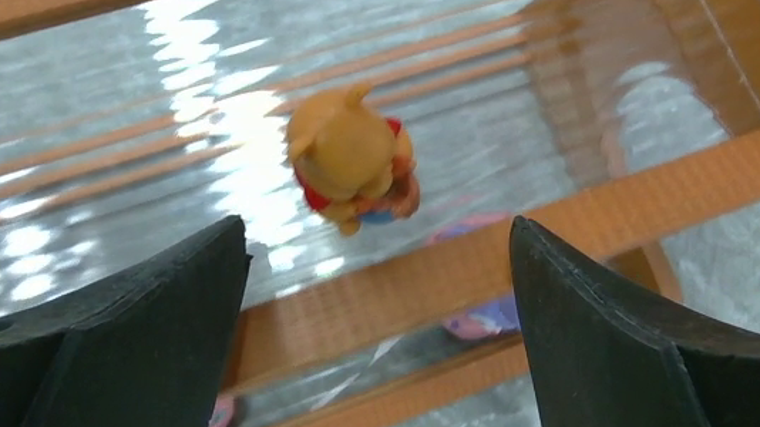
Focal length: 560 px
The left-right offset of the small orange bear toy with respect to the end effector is 0.2 inches to the left.
